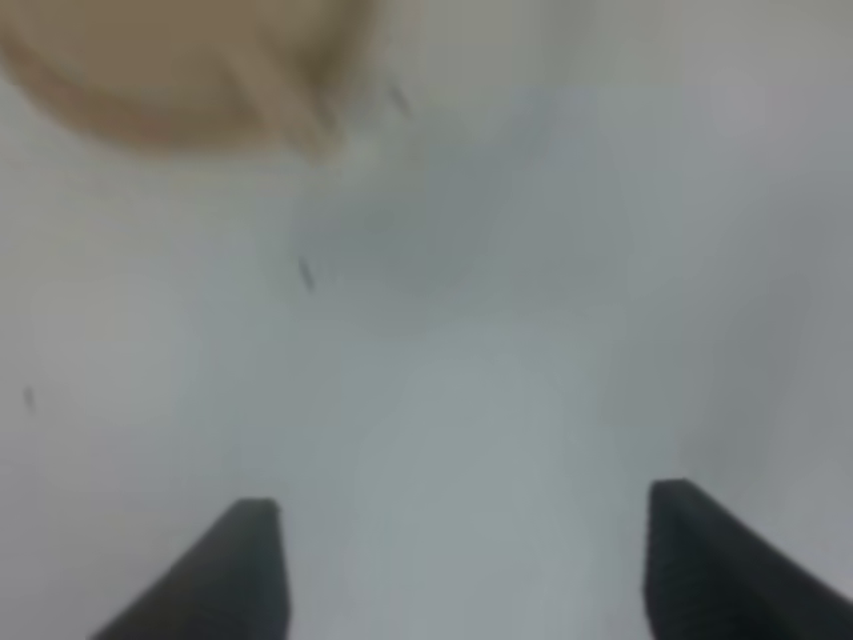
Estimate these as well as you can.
Query: What is the projected distance from the fingertips to the teapot along the approach direction?
Result: 14.0 cm
Query: Quick one: lateral offset from the jaws to the teapot?
Result: left 6.6 cm
Query: For the tool to point directly at the teapot, does it move up or down in the camera picture?
Result: up
